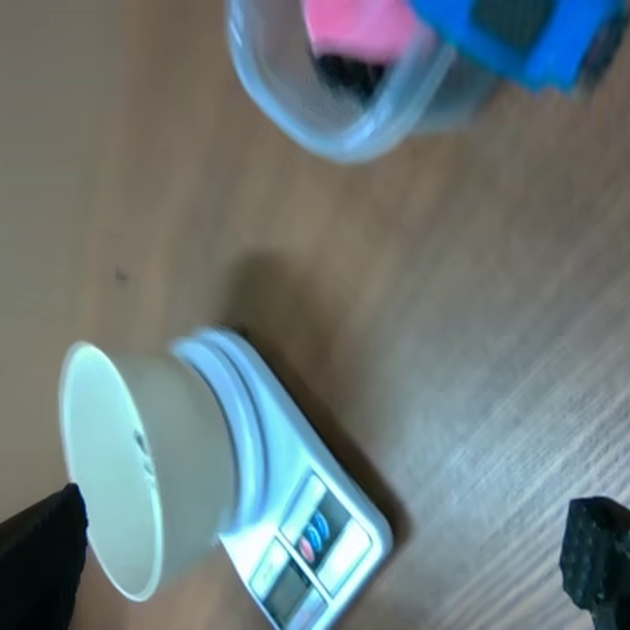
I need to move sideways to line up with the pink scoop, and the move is 10mm to the right.
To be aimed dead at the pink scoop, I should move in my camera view up.
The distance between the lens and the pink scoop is 210mm.
